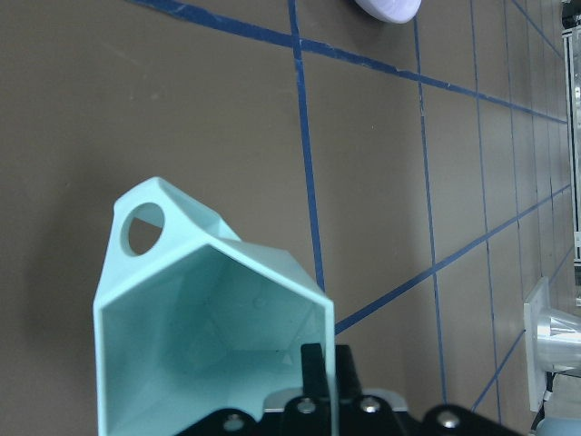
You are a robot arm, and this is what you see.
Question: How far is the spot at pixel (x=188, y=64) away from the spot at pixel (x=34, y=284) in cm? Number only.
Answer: 14.8

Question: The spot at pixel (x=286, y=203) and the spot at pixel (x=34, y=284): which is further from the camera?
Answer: spot at pixel (x=286, y=203)

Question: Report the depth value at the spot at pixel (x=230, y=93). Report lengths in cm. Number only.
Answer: 27.7

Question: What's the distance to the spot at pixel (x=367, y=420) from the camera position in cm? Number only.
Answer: 10.7

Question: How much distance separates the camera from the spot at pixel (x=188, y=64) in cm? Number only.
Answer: 25.1

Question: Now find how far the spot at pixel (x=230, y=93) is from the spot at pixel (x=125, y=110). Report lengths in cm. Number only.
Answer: 7.8

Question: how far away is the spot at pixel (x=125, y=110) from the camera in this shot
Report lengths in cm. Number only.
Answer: 21.9

